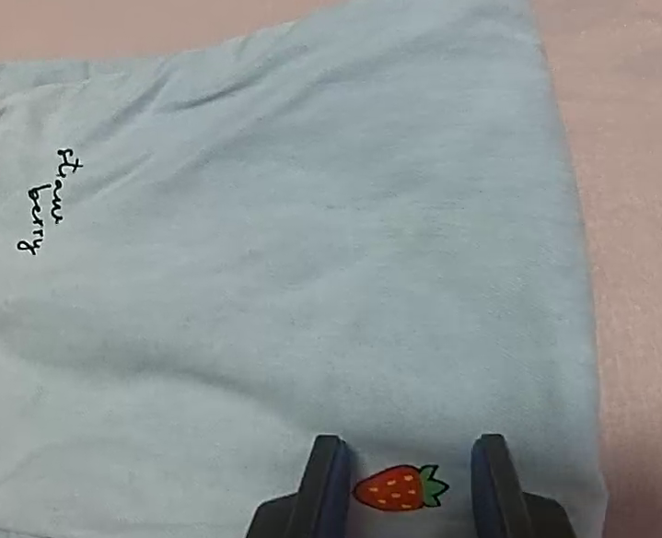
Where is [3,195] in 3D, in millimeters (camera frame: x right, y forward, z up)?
(-118, 178, 28)

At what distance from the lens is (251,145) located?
160 mm

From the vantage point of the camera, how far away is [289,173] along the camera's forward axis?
15.3cm

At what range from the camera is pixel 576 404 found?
0.109 meters

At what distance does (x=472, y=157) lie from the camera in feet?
0.464

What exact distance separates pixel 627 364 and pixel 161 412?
0.109 meters

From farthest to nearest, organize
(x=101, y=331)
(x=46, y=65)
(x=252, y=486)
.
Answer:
(x=46, y=65) > (x=101, y=331) > (x=252, y=486)

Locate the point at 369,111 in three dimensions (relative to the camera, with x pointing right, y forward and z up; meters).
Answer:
(0.010, 0.155, 0.044)

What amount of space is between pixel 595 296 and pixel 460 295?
3.2 centimetres

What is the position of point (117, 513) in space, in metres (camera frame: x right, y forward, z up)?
(-0.053, 0.119, -0.056)

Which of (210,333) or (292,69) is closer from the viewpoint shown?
(210,333)

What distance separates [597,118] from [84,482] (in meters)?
0.169

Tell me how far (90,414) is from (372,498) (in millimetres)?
76

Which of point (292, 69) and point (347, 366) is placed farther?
point (292, 69)

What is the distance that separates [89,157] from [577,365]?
0.158 m

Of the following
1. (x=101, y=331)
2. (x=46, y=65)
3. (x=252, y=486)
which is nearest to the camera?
(x=252, y=486)

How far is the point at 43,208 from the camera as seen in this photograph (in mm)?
170

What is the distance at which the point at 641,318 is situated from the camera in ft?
0.379

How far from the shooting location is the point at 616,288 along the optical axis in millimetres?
120

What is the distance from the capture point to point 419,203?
0.457 feet

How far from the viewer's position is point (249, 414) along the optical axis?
0.406 ft

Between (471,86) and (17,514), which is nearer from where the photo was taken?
(17,514)

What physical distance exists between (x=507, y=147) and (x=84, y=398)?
12.9 centimetres
